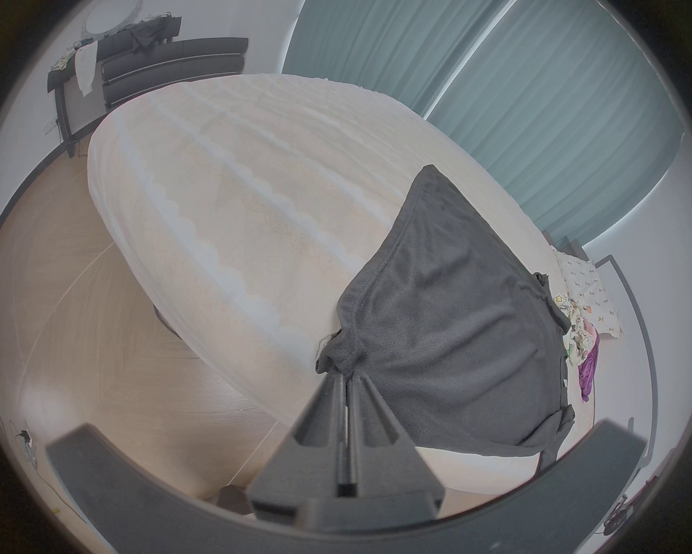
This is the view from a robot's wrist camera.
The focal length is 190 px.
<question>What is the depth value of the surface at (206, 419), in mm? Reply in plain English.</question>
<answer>Measured from the camera, the surface at (206, 419) is 327 mm away.</answer>
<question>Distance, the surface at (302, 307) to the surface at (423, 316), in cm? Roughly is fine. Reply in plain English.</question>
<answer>The distance from the surface at (302, 307) to the surface at (423, 316) is 10 cm.</answer>
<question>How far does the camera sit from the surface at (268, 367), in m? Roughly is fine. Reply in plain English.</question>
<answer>The surface at (268, 367) appears at a camera distance of 0.11 m.</answer>
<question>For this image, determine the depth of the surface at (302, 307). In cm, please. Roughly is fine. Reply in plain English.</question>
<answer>Measured from the camera, the surface at (302, 307) is 12 cm away.</answer>
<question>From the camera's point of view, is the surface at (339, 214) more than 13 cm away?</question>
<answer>Yes.</answer>
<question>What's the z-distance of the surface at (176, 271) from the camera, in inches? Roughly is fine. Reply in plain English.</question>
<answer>The surface at (176, 271) lies at roughly 4 in from the camera.</answer>
